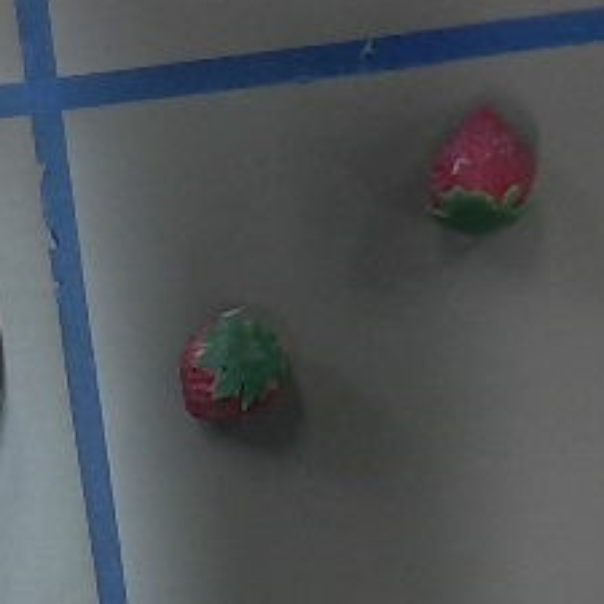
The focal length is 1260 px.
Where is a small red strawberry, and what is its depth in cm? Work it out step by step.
Location: (481, 173)
Opposite edges: (450, 223), (516, 135)
Size in the image = √((516 - 450)² + (223 - 135)²) = 110 px
Physical size ≈ 3.1 cm
Distance from the camera = focal length × physical size / size in the image = 1260 × 3.1 / 110 = 35.5 cm
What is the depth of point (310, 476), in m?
0.421
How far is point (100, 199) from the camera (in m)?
0.392
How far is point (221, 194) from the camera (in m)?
0.392
